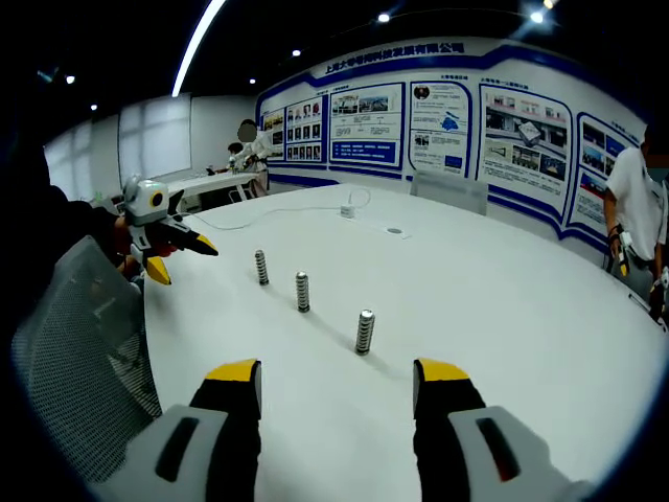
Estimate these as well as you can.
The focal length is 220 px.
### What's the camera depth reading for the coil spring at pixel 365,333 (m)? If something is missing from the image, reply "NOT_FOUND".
0.215 m.

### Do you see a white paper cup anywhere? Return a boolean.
False

